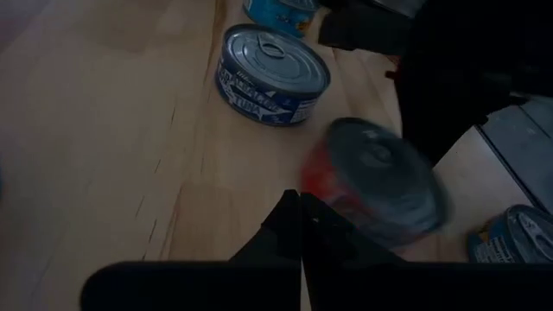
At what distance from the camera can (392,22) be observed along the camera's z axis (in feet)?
0.492

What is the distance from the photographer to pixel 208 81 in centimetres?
21.3

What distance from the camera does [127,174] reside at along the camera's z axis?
0.141 metres

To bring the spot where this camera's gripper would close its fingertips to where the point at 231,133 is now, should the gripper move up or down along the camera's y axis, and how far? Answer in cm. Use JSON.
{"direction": "up", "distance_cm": 3.5}

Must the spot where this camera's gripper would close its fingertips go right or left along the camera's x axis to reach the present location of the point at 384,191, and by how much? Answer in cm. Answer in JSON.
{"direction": "right", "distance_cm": 4.6}

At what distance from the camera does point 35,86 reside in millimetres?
154

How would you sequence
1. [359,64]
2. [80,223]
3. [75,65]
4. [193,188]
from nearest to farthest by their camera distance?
1. [80,223]
2. [193,188]
3. [75,65]
4. [359,64]

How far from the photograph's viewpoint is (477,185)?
264 mm

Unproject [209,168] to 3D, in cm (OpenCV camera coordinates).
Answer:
(-4.0, 0.6, 16.2)

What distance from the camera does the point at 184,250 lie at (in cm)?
12.7

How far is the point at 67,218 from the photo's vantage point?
118mm

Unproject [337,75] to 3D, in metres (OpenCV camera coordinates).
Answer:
(0.063, -0.088, 0.300)

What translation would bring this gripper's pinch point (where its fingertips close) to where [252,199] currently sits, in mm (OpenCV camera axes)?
(-25, 5, 50)

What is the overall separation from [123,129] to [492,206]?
0.302m

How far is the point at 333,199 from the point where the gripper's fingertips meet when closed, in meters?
0.044

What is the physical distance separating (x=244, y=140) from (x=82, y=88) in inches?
3.97

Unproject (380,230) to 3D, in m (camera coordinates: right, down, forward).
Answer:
(0.052, 0.037, 0.143)

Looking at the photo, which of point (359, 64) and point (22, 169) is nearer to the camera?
point (22, 169)

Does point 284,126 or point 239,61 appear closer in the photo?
point 239,61

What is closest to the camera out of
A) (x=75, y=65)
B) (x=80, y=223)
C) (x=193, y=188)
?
(x=80, y=223)

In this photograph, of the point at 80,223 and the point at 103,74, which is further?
the point at 103,74

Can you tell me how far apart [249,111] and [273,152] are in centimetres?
3.4

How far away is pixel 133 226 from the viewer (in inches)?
4.96

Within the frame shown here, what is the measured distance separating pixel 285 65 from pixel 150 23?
124 mm

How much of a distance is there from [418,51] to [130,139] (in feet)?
0.581

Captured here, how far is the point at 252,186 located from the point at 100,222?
0.077 meters

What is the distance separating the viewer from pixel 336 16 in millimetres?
150
